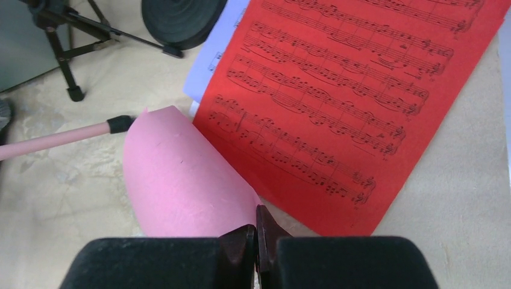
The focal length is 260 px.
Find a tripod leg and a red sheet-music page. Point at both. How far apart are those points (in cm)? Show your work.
Tripod leg: at (75, 93), depth: about 33.2 cm
Red sheet-music page: at (343, 72), depth: about 23.8 cm
Offset in the image plane: about 31.2 cm
Depth offset = 33.2 - 23.8 = 9.4 cm
Total distance = sqrt(offset in the image plane^2 + depth offset^2) = sqrt(31.2^2 + 9.4^2) = 32.6 cm
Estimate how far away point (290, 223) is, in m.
0.248
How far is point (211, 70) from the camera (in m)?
0.281
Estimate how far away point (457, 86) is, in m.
0.209
